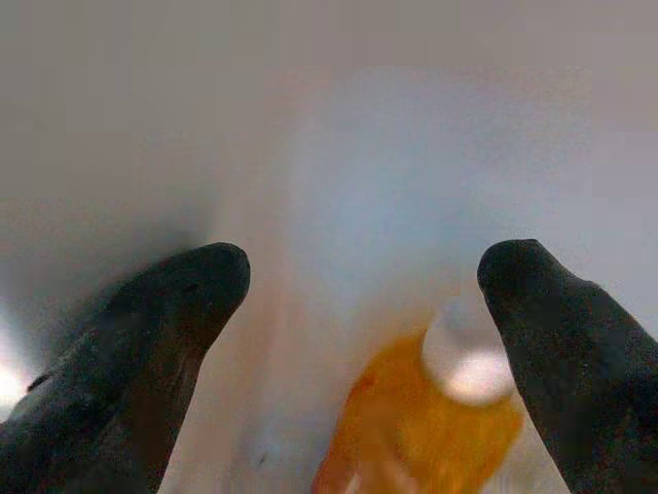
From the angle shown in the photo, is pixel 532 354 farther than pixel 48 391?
Yes

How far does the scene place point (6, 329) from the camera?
69mm

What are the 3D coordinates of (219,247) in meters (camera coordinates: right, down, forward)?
(-0.022, 0.001, 0.086)

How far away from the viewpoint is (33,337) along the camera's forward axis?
0.07 metres

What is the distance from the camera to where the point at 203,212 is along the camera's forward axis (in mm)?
91

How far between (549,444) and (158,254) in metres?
0.08

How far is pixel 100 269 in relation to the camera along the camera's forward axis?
7.6 centimetres

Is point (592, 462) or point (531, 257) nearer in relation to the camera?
point (592, 462)

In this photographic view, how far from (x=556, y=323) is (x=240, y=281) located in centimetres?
6.1

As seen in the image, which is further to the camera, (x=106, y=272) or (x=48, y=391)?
(x=106, y=272)

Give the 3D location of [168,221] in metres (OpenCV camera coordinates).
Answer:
(-0.033, -0.004, 0.086)

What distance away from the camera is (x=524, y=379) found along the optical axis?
0.08 m

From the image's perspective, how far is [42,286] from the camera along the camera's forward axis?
7.0 centimetres

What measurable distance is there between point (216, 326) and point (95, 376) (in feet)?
0.10

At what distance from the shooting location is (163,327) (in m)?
0.06

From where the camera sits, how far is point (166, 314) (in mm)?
67
